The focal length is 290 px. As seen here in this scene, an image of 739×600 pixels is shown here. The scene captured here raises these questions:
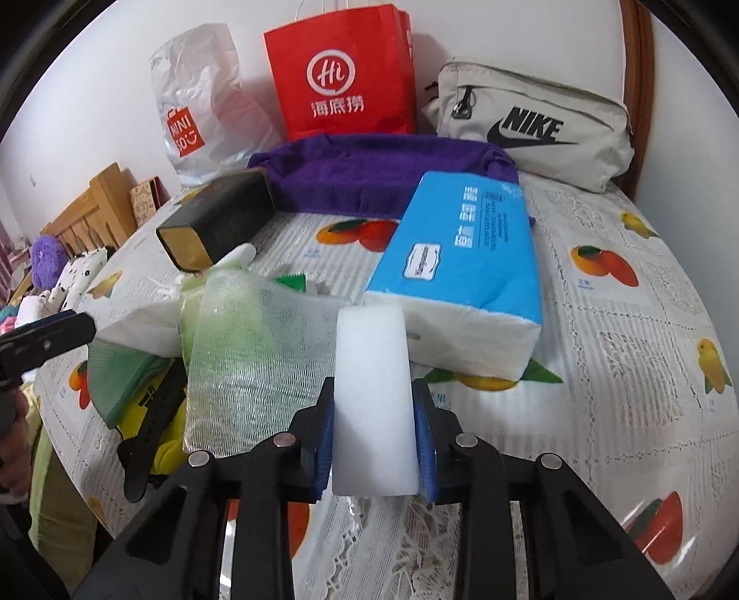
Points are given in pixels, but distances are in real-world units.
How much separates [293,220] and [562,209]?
12.75 inches

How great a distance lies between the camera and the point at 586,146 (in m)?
0.28

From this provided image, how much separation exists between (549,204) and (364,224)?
0.757 ft

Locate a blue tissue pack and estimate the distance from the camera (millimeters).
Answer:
[467, 273], 132 millimeters

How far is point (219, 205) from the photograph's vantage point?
0.748 ft

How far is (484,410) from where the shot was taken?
0.14m

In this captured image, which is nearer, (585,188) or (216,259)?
(216,259)

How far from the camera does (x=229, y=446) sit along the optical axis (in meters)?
0.11

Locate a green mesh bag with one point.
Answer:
[240,351]

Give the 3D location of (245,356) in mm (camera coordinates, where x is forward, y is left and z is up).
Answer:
(132, 66, -21)

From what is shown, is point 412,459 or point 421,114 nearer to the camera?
point 412,459

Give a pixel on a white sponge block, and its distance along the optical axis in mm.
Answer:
(373, 379), 106 mm

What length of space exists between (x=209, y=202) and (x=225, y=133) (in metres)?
0.27

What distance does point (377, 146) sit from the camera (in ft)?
1.34

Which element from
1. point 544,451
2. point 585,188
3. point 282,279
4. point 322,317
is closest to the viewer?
point 544,451

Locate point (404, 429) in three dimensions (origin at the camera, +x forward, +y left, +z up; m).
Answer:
(0.094, -0.010, -0.041)

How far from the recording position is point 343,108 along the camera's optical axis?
1.258ft

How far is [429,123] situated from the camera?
0.44 meters

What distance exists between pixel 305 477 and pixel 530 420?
0.414 feet

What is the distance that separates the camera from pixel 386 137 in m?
0.40
